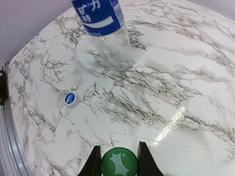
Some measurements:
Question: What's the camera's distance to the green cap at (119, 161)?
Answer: About 0.075 m.

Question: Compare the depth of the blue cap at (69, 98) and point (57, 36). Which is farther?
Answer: The more distant is point (57, 36).

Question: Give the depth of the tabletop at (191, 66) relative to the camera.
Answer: Its depth is about 0.220 m.

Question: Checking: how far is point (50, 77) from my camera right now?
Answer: About 0.316 m.

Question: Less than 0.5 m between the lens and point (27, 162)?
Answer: yep

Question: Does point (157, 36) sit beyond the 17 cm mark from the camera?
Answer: yep

